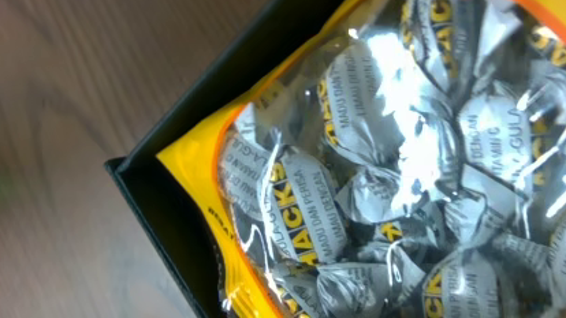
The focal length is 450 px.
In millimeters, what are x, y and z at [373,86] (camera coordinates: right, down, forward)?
(18, -15, 90)

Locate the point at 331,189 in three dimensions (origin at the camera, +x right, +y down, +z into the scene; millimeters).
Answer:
(11, 7, 96)

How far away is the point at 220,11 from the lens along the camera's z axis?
207 mm

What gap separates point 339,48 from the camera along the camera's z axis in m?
0.096

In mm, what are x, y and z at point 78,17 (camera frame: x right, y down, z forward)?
(-112, -77, 253)

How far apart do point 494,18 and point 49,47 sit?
0.259 meters

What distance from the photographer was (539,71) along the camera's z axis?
0.072 meters

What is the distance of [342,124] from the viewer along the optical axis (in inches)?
3.69

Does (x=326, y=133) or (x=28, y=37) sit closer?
(x=326, y=133)

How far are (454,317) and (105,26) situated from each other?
0.227 m

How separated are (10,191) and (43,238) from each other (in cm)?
4.1

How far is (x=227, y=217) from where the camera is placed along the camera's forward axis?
0.361 feet

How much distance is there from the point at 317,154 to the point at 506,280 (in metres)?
0.045

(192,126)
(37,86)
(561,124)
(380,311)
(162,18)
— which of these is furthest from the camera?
(37,86)

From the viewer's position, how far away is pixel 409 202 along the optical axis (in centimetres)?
8.7

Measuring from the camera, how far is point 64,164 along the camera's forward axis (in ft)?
0.883

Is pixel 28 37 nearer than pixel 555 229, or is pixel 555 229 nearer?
pixel 555 229

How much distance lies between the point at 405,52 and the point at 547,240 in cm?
4.3

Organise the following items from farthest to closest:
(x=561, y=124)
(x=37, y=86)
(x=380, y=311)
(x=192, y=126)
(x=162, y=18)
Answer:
(x=37, y=86) > (x=162, y=18) > (x=192, y=126) > (x=380, y=311) > (x=561, y=124)

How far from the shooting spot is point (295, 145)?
100mm

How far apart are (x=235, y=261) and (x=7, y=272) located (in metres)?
0.273

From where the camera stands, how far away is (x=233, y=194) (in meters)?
0.108

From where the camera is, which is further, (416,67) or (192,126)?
(192,126)
